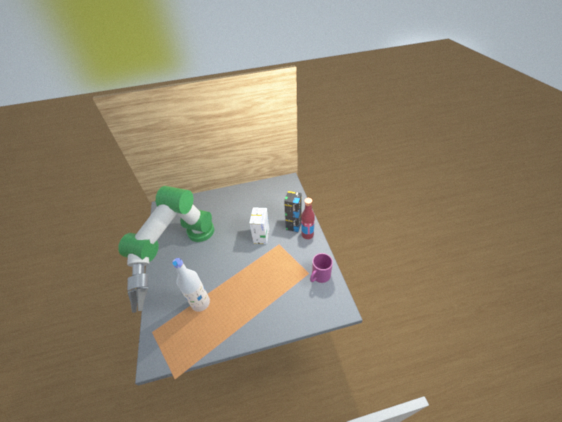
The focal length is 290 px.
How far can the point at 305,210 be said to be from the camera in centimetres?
123.9

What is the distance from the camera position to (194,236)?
136.3cm

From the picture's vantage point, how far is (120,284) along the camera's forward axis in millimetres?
2136

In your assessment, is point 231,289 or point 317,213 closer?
point 231,289

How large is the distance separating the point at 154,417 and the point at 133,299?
36.36 inches

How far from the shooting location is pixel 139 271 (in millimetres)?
1110

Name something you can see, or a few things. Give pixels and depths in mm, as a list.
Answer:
- mug [321, 264]: 1237 mm
- bottle [308, 220]: 1259 mm
- box [259, 226]: 1258 mm

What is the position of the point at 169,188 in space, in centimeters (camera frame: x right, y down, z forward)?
(-44.7, -9.2, 115.0)

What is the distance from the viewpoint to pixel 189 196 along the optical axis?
3.828 ft

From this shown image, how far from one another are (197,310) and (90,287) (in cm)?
148.5

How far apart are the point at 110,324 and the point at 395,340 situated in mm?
1861

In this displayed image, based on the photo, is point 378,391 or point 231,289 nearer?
point 231,289

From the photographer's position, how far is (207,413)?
5.119ft

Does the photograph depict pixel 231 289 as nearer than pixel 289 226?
Yes

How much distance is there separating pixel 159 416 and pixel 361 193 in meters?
2.194

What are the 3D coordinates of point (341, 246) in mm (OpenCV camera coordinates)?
(475, 281, 2263)

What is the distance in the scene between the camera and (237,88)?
4.169 feet

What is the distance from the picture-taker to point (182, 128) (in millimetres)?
1339
